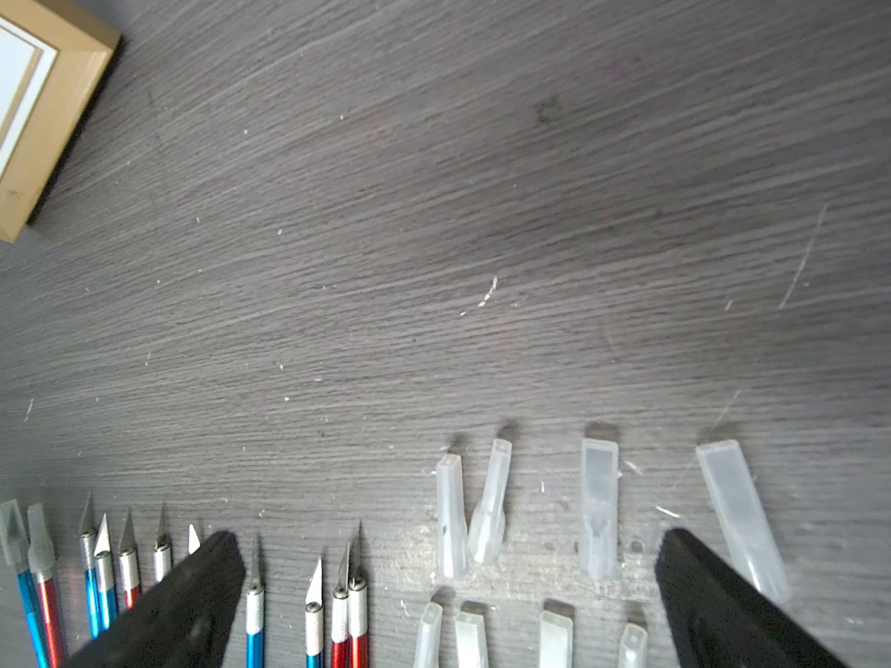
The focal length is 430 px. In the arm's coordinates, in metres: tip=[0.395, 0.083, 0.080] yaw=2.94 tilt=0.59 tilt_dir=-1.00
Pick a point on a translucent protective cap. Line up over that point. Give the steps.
Translucent protective cap: pixel (486, 532)
Going straight down, the gripper lands at: (540, 445)
Error right in the picture ≈ -0.020 m
Error up in the picture ≈ -0.035 m
Picture right, in the arm's axes = (cos(yaw), sin(yaw)) = (cos(2.94), sin(2.94)) = (-0.980, 0.200)
Picture up, in the arm's axes = (-sin(yaw), cos(yaw)) = (-0.200, -0.980)
Move = error right × picture right + error up × picture up = -0.020 × (-0.980, 0.200) + (-0.035) × (-0.200, -0.980) = (0.027, 0.030) m
New position = tip + move = (0.395, 0.083) + (0.027, 0.030) = (0.422, 0.113) m
Distance to move = √(0.027² + 0.030²) = 0.040 m
Lined up to begin with (within 0.02 m)? 0.040 ≥ 0.02, so no
